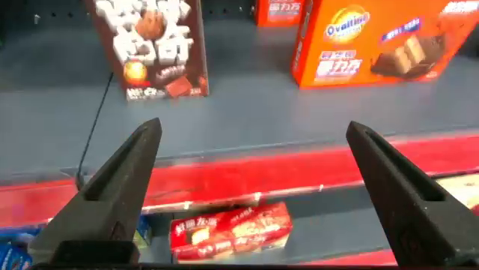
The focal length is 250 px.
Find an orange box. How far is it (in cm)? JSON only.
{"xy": [374, 41], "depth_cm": 25.1}
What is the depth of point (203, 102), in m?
0.274
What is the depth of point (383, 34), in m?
0.248
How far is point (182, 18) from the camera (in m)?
0.233
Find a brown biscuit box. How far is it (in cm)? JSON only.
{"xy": [150, 45], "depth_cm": 24.2}
